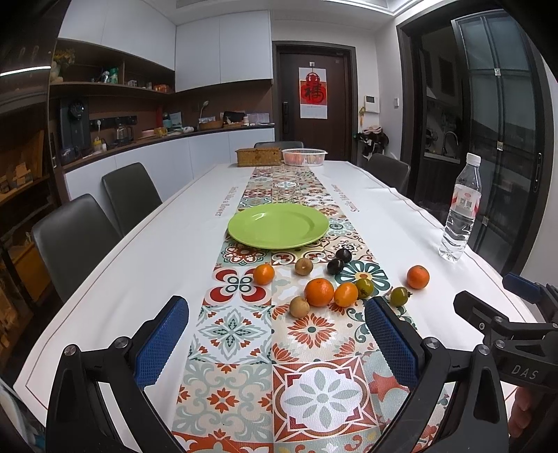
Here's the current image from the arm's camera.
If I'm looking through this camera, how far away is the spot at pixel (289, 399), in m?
Maybe 0.167 meters.
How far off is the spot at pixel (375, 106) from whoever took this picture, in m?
About 2.004 meters.
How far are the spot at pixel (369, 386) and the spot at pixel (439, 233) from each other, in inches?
18.1 inches
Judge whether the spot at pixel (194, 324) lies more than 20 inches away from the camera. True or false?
false
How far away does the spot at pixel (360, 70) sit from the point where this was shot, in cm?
Its depth is about 180.9 centimeters.
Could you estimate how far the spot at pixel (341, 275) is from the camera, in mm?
Around 333 millimeters.
